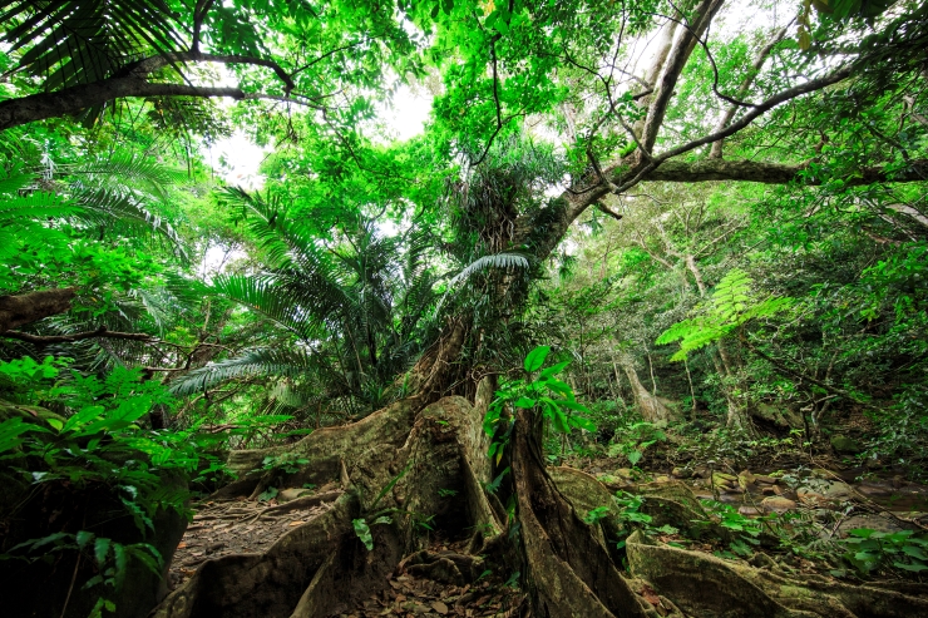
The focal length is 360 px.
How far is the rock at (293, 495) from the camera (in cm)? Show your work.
Edge pixels: (278, 499), (313, 490)
Actual span ~ 36.9 cm
Apparent span = sqrt((313 - 278)**2 + (499 - 490)**2) = 36 px
Distance = focal length * actual span / apparent span = 360 * 36.9 / 36 = 369.0 cm
